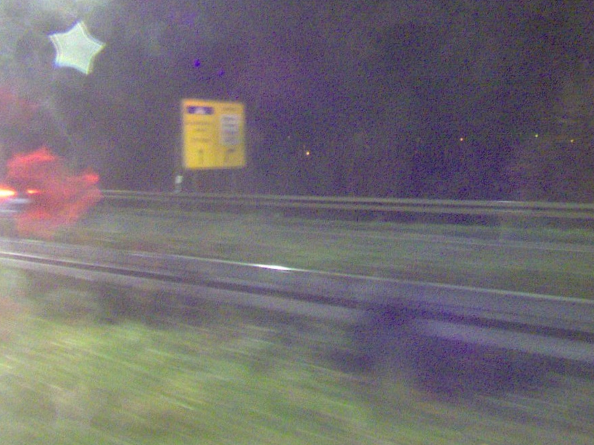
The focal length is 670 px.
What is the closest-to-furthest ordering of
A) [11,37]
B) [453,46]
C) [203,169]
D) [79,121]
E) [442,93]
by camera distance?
[203,169] → [442,93] → [453,46] → [79,121] → [11,37]

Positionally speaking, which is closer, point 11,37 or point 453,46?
point 453,46

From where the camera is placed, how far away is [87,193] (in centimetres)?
2487

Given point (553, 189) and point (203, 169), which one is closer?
point (553, 189)

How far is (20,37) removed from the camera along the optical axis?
211ft

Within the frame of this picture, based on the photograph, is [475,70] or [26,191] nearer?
[26,191]

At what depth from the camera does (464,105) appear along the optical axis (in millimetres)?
44705

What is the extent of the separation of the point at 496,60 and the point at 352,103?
923 cm

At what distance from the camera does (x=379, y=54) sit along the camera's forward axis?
1214 inches

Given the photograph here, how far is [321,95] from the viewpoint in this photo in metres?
39.1

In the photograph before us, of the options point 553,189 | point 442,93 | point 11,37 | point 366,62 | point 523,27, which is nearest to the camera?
point 553,189

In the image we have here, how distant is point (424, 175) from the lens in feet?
66.4

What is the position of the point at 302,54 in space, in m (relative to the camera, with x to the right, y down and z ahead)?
(0.29, -8.35, 33.70)

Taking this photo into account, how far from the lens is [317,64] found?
1266 inches

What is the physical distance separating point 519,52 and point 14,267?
122ft

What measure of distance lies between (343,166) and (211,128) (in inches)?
180

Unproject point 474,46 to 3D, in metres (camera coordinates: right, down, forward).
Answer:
(10.88, -10.47, 40.62)

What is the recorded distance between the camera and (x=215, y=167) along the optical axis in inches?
885

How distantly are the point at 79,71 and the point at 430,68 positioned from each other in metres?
34.3

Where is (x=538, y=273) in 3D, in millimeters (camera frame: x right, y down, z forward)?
(3295, 664, 9313)

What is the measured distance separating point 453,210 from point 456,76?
1426 inches

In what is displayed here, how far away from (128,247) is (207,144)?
55.7 ft

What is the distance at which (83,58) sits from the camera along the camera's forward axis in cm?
6398
